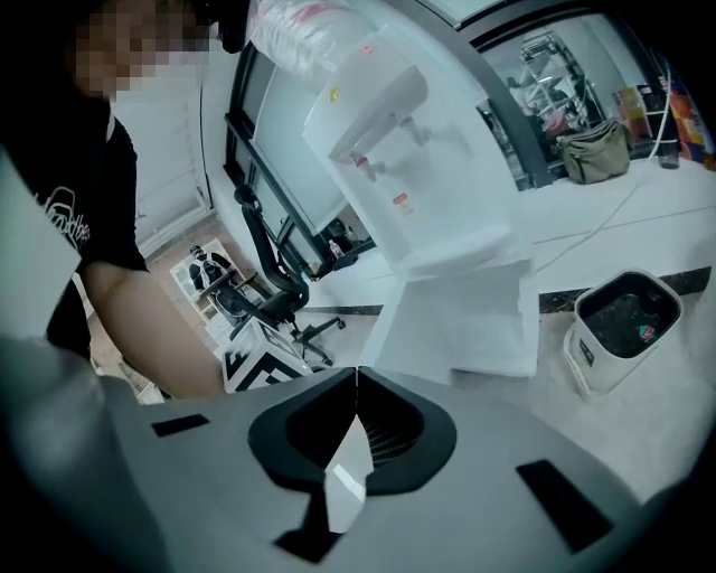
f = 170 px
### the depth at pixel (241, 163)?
About 1.856 metres from the camera.

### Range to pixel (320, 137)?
It's about 0.284 metres away.

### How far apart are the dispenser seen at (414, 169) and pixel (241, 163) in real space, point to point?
roughly 2.850 metres

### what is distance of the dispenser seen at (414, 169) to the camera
Close to 0.262 metres.

